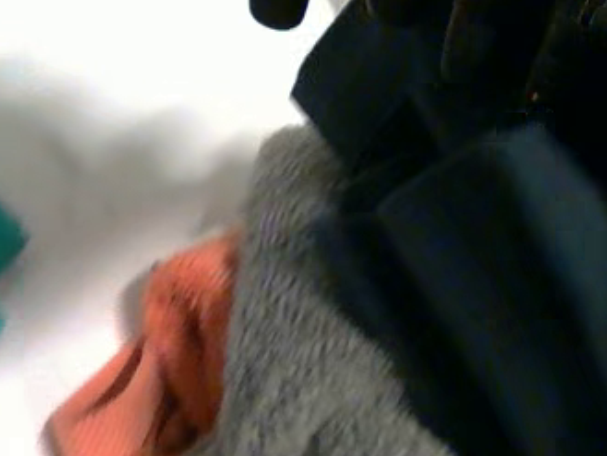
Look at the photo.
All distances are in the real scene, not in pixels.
Point <205, 263> and point <72, 453> are 6.6 cm apart.
Comparing how far point <218, 0> and point <41, 301> are from the camera, the nearer is point <41, 301>.
Between point <218, 0> and point <32, 375>, the distance is 25.5 cm.
Point <11, 296> has a depth from the camera of 19.7 cm.
Relative to the camera, point <32, 375> sits at a depth of 19.4 cm.
In camera coordinates, point <205, 263> has a depth of 21.5 cm.
The camera sees point <72, 453> at a depth of 17.8 cm.
